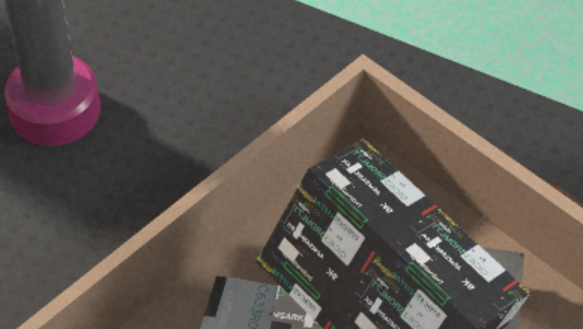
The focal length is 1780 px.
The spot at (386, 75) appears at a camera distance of 1.34 metres.
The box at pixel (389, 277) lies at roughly 1.15 metres from the camera.
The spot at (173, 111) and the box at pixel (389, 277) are 0.33 metres apart.
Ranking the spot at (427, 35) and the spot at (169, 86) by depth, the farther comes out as the spot at (427, 35).
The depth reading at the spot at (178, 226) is 1.27 metres.
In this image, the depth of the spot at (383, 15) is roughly 2.37 metres.
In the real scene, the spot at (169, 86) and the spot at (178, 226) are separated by 0.20 metres, point to point.
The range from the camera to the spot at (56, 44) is 1.34 metres.
